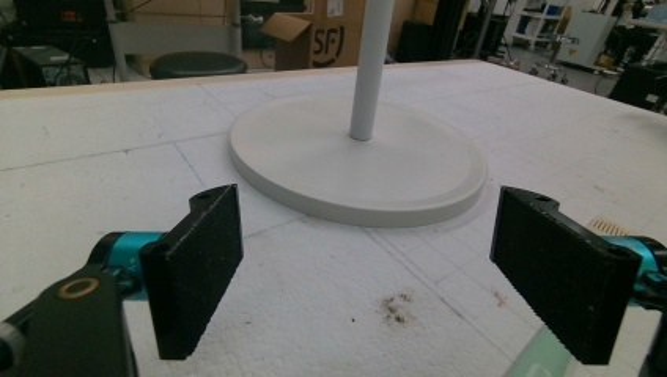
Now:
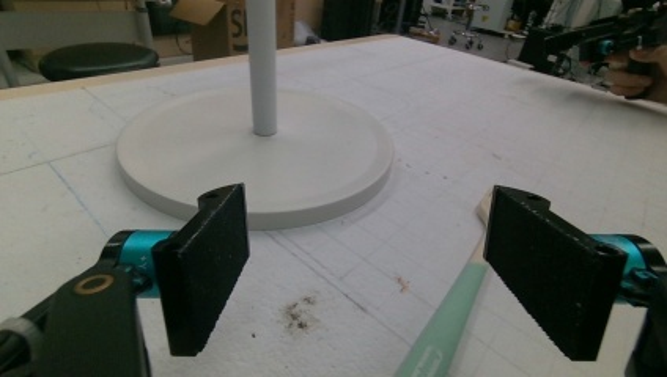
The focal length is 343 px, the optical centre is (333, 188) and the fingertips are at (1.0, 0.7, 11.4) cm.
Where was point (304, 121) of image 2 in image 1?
[396, 131]
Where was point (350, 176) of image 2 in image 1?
[443, 187]
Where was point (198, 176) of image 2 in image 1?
[301, 169]
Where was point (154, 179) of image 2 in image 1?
[262, 167]
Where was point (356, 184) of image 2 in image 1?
[449, 195]
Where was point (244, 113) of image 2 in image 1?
[339, 118]
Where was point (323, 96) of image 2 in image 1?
[413, 110]
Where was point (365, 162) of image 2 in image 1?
[459, 176]
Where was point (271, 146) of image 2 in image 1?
[366, 151]
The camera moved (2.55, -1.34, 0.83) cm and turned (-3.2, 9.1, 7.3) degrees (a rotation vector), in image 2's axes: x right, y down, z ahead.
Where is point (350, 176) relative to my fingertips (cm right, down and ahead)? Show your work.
Match in image 1: (443, 187)
Lens distortion: small
With the camera's turn undone = (443, 187) rotated by (3.2, -9.1, -7.3) degrees = (384, 158)
Shift in x = 384 − 350 = 34 px
Pixels from centre = 384 − 333 = 51 px
Depth = (focal length × move right − pixels from centre × move ahead) / shift = (343 × 2.55 − 51 × 0.83) / 34 = (874.65 − 42.33) / 34 = 832.32 / 34 = 24.5 cm
Right of the camera = (x − centre x) × depth / focal length = (350 − 333) × 24.5 / 343 = 1.2 cm
Down from the camera = (y − centre y) × depth / focal length = (176 − 188) × 24.5 / 343 = -0.9 cm
Offset = (right, down, depth) − fingertips = (1.2, -0.9, 24.5) − (1.0, 0.7, 11.4) = (0.2, -1.6, 13.1) cm
Between the fingers? no
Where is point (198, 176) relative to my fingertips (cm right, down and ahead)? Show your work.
Match in image 1: (301, 169)
Lens distortion: small
With the camera's turn undone = (301, 169) rotated by (3.2, -9.1, -7.3) degrees = (241, 157)
Shift in x = 241 − 198 = 43 px
Pixels from centre = 241 − 333 = -92 px
Depth = (focal length × move right − pixels from centre × move ahead) / shift = (343 × 2.55 − (-92) × 0.83) / 43 = (874.65 − (-76.36)) / 43 = 951.01 / 43 = 22.1 cm
Right of the camera = (x − centre x) × depth / focal length = (198 − 333) × 22.1 / 343 = -8.7 cm
Down from the camera = (y − centre y) × depth / focal length = (176 − 188) × 22.1 / 343 = -0.8 cm
Offset = (right, down, depth) − fingertips = (-8.7, -0.8, 22.1) − (1.0, 0.7, 11.4) = (-9.7, -1.5, 10.7) cm
Between the fingers? no
